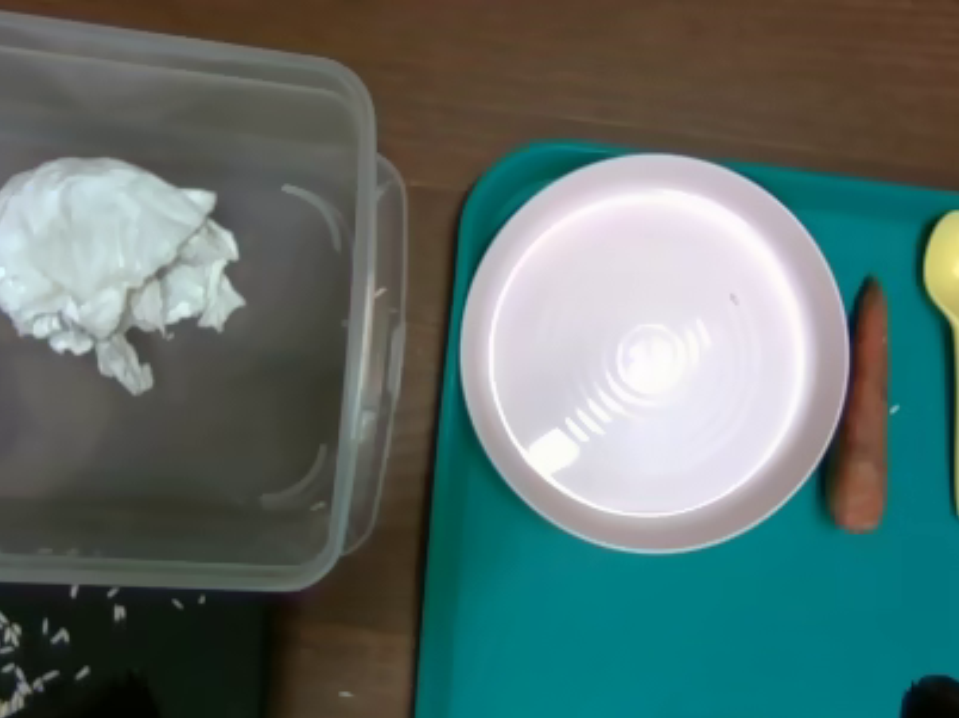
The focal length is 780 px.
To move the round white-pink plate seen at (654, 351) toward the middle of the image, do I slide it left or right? left
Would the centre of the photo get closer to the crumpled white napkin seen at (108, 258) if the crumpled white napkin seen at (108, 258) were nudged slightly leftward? no
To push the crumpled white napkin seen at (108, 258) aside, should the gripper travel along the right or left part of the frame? left
